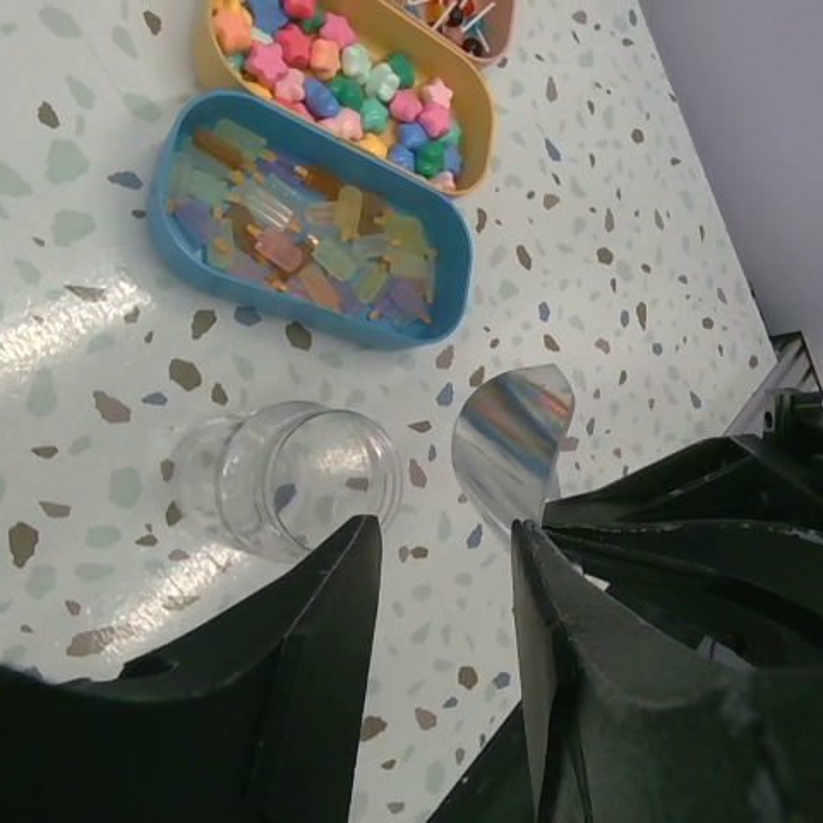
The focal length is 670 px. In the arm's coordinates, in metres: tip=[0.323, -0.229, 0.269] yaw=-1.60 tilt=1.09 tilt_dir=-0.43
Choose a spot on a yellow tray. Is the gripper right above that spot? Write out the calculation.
Yellow tray: at (384, 30)
Where the gripper would land: (166, 504)
Offset right in the image ≈ 0.106 m
Offset up in the image ≈ 0.302 m
Image right, in the arm's axes = (cos(yaw), sin(yaw)) = (cos(-1.60), sin(-1.60)) = (-0.029, -1.000)
Image up, in the arm's axes = (-sin(yaw), cos(yaw)) = (1.000, -0.029)
Move = offset right · image right + offset up · image up = 0.106 · (-0.029, -1.000) + 0.302 · (1.000, -0.029) = (0.299, -0.115) m
Target = tip + move = (0.323, -0.229) + (0.299, -0.115) = (0.622, -0.344) m
Length of the move = √(0.299² + (-0.115)²) = 0.320 m
Lined up (within 0.02 m)? 0.320 ≥ 0.02, so no
